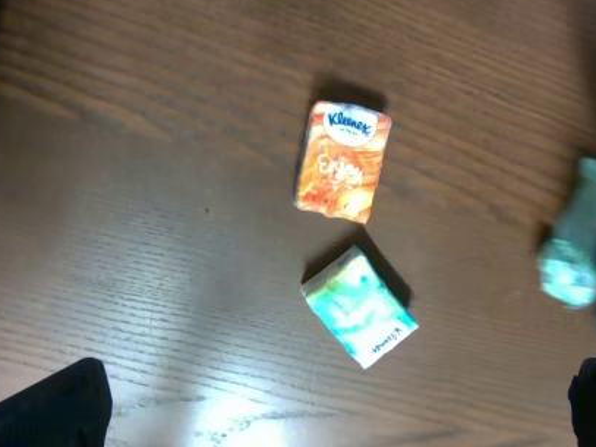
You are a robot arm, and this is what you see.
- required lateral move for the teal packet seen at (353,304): Right
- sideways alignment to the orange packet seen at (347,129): Right 7mm
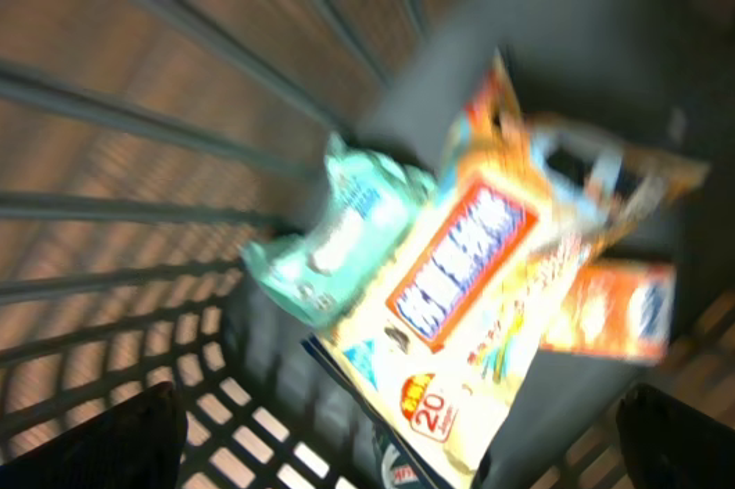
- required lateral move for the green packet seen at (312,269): Left
